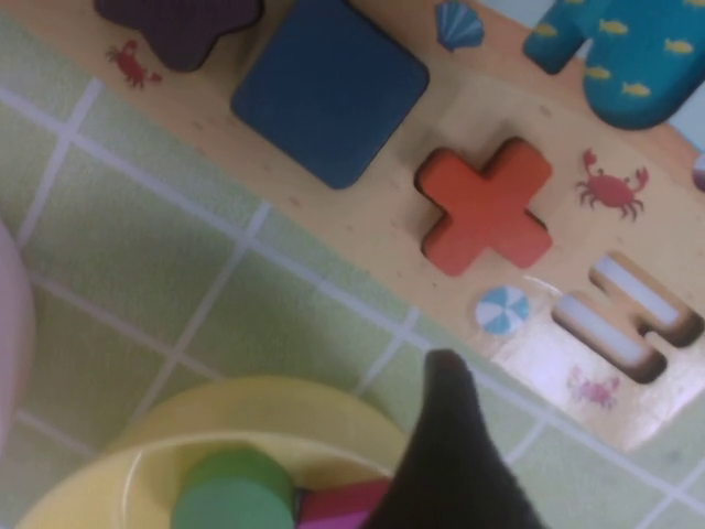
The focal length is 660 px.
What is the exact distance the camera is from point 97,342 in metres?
0.18

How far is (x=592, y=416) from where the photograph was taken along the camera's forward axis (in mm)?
187

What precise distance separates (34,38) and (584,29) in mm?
125

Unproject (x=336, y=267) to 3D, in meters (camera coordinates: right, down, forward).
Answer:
(-0.002, -0.001, 0.174)

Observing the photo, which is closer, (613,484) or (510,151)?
(510,151)

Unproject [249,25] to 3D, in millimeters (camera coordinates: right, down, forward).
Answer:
(-21, -54, 146)

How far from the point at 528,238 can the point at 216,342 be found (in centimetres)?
8.7

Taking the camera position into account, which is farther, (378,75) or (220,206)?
(220,206)

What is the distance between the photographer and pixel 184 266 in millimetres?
175

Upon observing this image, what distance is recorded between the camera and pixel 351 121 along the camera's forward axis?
0.496 ft

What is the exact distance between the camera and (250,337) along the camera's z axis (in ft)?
0.60

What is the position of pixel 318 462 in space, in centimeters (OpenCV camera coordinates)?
(-0.7, 5.4, 19.0)

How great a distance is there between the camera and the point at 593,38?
0.491 feet

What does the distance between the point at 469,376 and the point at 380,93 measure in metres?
0.07

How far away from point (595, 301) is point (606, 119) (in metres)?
0.05

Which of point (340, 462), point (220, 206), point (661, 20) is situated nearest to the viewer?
point (661, 20)

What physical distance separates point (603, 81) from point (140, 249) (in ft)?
0.39

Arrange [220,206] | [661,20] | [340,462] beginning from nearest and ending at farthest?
[661,20] < [220,206] < [340,462]

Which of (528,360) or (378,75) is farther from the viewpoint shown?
(528,360)

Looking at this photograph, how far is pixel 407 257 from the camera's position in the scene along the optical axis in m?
0.17

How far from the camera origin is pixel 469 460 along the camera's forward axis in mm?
78

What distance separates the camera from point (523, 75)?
0.501 feet

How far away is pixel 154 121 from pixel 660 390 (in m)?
0.15
